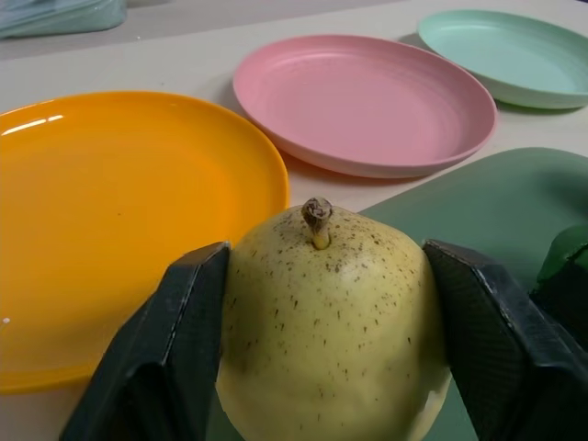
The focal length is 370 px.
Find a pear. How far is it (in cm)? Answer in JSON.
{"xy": [333, 344], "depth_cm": 7.4}
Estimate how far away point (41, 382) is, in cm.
11.8
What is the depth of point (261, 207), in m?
0.193
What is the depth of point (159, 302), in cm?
6.8
